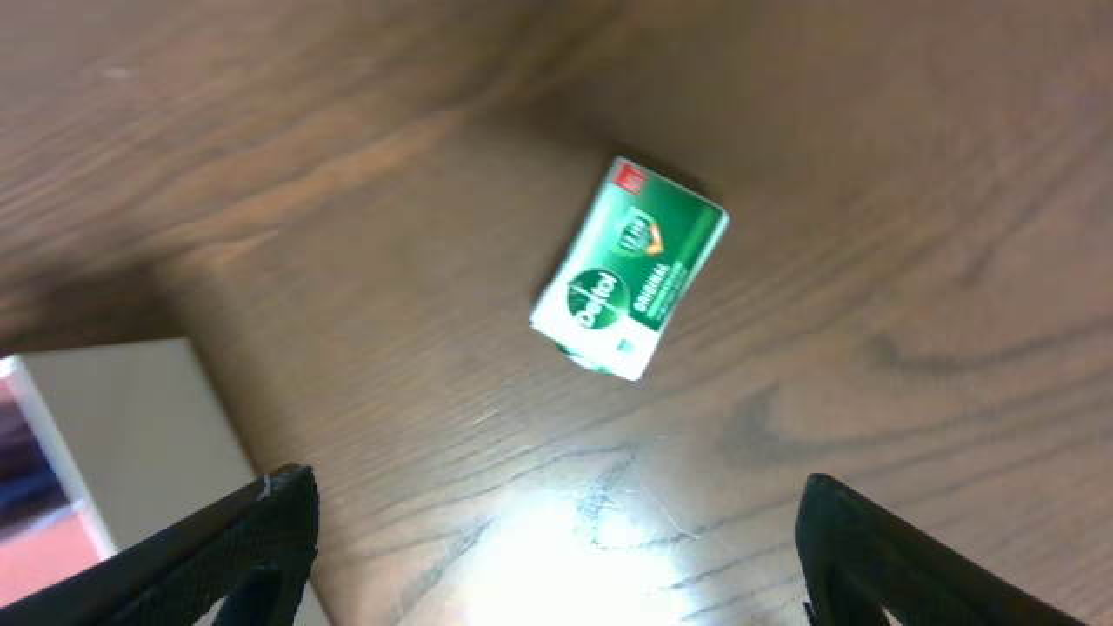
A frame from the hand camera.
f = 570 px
physical length of the green packet near (651, 233) (cm) ... 9.0
the green packet near (651, 233) depth (from camera) (cm) ... 24.8
gripper opening for the green packet near (651, 233) (cm) ... 5.2
